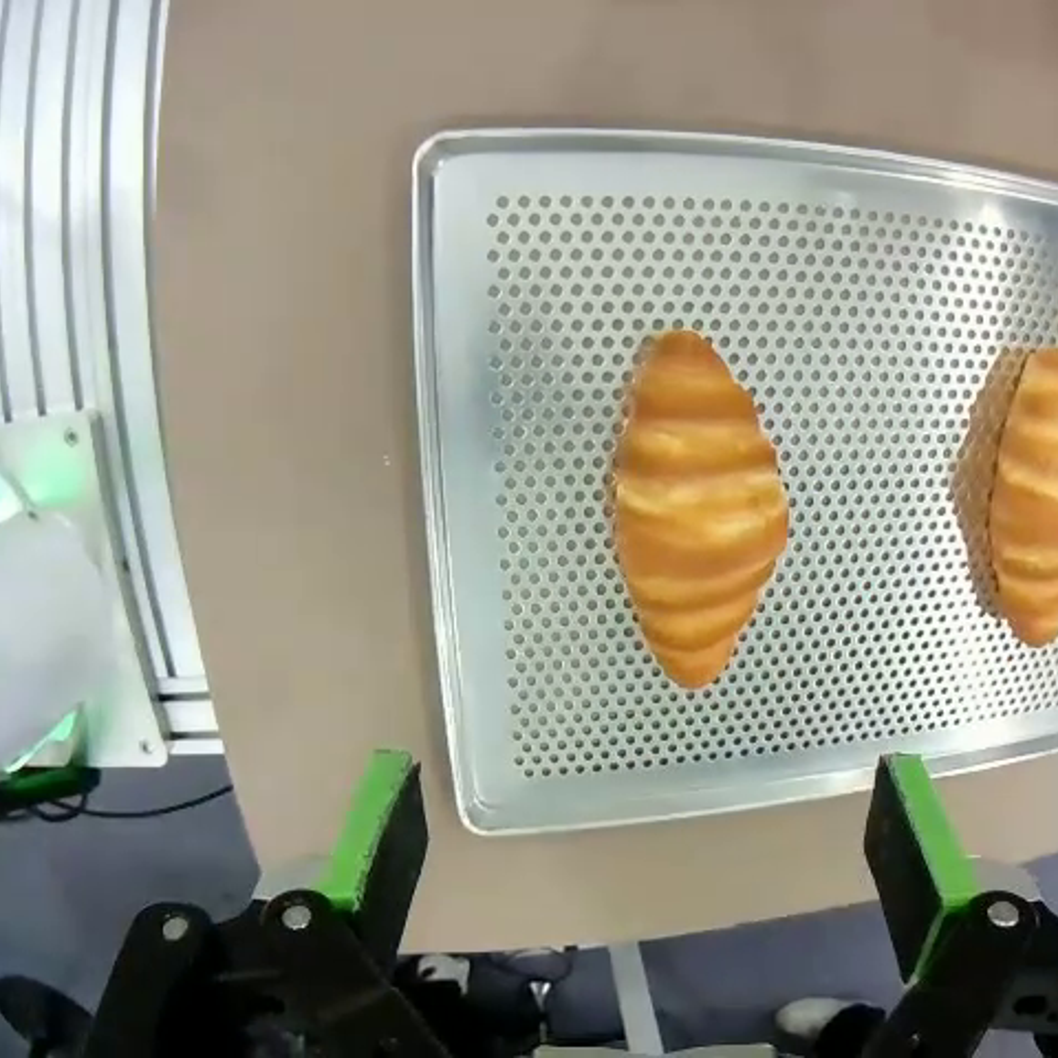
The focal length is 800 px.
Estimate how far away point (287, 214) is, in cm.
27.0
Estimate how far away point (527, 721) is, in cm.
35.6
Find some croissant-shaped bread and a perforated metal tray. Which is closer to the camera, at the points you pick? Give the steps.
Croissant-shaped bread: pixel (702, 501), depth ~ 28.8 cm
Perforated metal tray: pixel (862, 285), depth ~ 32.0 cm
Depths: 28.8 < 32.0
Closer to the camera: croissant-shaped bread
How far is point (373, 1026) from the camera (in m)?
0.07
